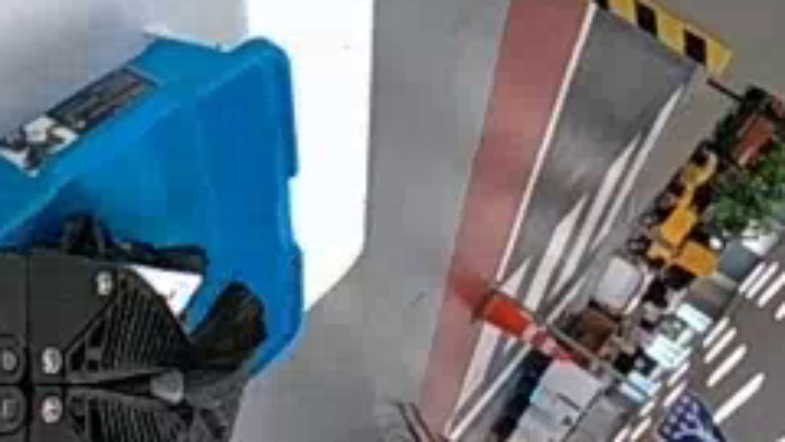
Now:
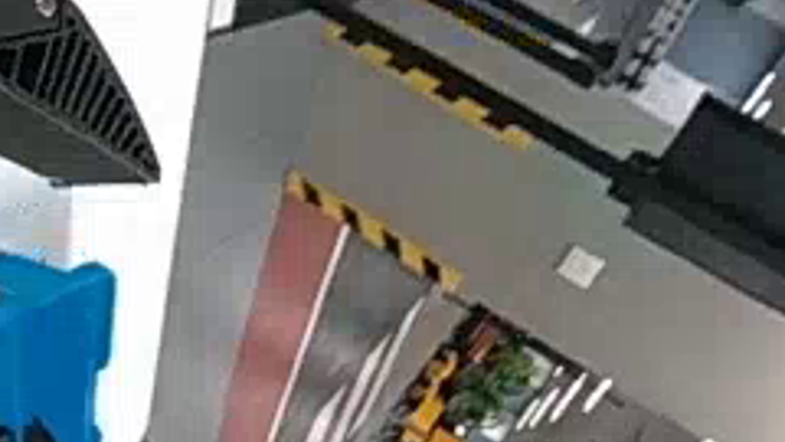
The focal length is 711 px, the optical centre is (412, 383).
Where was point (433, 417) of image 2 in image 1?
[685, 228]
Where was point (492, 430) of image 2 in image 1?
[754, 241]
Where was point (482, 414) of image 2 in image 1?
[743, 224]
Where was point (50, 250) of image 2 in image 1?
[217, 30]
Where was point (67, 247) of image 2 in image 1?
[238, 25]
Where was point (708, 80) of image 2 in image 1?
out of view
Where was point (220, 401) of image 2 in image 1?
[455, 213]
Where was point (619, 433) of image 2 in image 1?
out of view
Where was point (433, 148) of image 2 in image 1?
out of view
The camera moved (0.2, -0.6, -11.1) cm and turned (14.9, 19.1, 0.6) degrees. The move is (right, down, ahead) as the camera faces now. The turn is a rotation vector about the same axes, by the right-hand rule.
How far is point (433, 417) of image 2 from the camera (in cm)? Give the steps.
In image 1: (685, 228)
Lens distortion: small
Corrected for the turn = (685, 228) rotated by (-14.9, -19.1, -0.6) degrees = (431, 419)
Parallax in x = 431 − 433 = -2 px, too small to triangulate
Estimated depth ≈ 1054.7 cm
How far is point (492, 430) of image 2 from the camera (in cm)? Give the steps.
In image 1: (754, 241)
Lens distortion: small
Corrected for the turn = (754, 241) rotated by (-14.9, -19.1, -0.6) degrees = (490, 432)
Parallax in x = 490 − 492 = -2 px, too small to triangulate
Estimated depth ≈ 1105.4 cm
